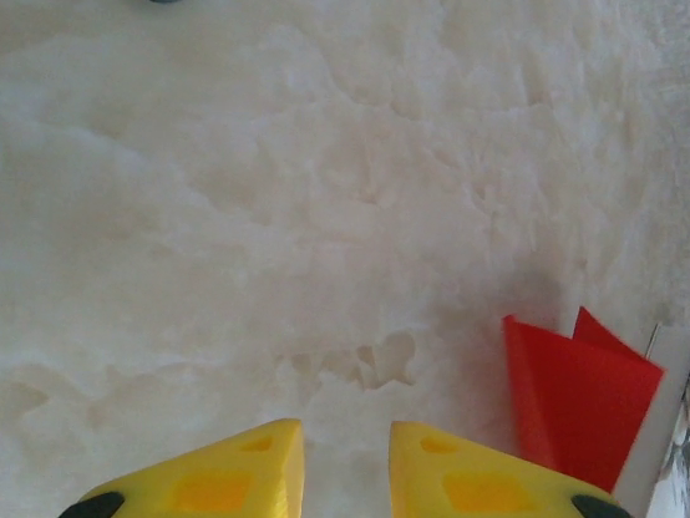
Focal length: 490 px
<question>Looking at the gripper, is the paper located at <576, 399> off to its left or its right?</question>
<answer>To center on the paper located at <576, 399>, the arm must translate right.</answer>
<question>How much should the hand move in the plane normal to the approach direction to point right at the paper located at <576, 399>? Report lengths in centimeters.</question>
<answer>In the tool frame, pointing the fingers straight at the paper located at <576, 399> calls for a shift of 12.5cm right and 10.9cm down.</answer>
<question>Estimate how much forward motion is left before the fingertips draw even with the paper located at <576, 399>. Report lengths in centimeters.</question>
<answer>In the gripper's forward direction, the gap from the tips to the paper located at <576, 399> measures 13.7cm.</answer>
